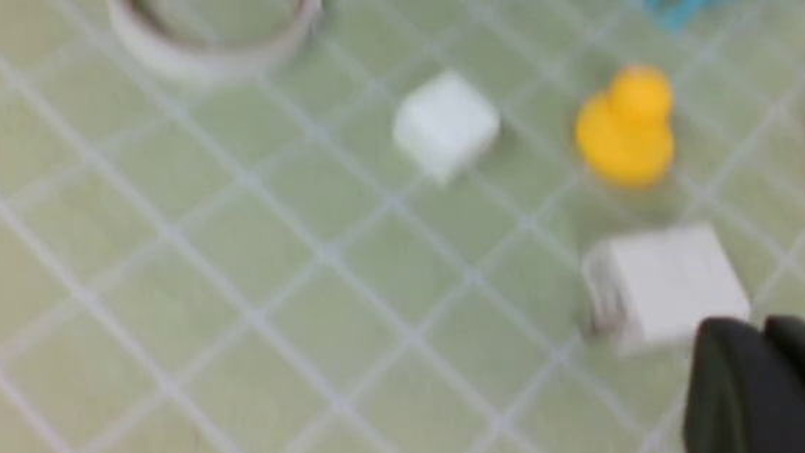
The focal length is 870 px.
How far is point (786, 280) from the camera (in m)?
0.414
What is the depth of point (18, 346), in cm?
32.2
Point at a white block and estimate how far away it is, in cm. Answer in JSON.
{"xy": [662, 281], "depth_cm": 36.3}
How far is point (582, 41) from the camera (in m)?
0.472
